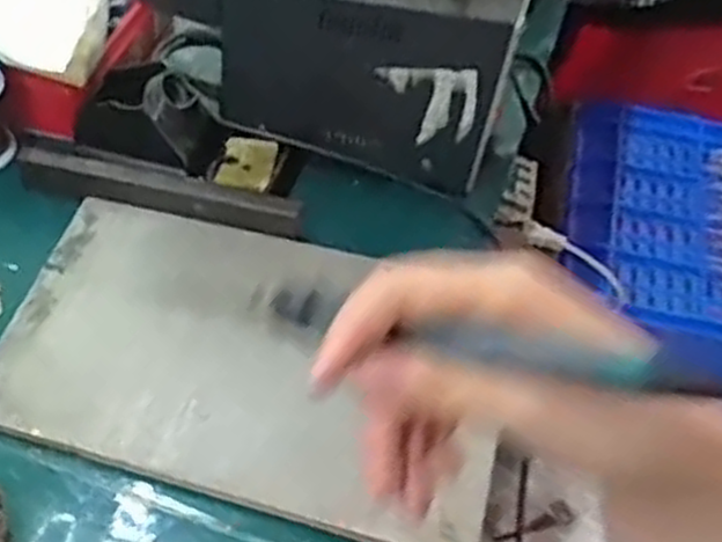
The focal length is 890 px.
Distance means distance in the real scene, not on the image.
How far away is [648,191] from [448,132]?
644 millimetres

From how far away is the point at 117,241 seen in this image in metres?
0.59

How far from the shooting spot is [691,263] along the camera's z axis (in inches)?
45.48

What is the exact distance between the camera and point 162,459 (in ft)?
1.58

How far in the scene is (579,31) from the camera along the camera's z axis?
1.37 metres

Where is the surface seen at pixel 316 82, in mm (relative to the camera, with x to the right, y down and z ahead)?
(-35, -127, 635)

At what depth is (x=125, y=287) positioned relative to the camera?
1.851ft

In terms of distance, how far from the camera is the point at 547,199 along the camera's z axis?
1.18 metres

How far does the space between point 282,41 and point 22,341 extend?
0.27m

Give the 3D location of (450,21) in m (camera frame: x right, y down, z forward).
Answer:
(0.046, -0.148, 0.586)

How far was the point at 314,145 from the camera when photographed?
2.166 feet

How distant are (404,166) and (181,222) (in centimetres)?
16.2

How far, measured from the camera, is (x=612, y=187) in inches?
48.08

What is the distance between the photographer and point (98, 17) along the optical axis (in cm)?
61.0

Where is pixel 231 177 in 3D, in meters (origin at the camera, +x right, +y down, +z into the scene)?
(-0.093, -0.066, 0.637)
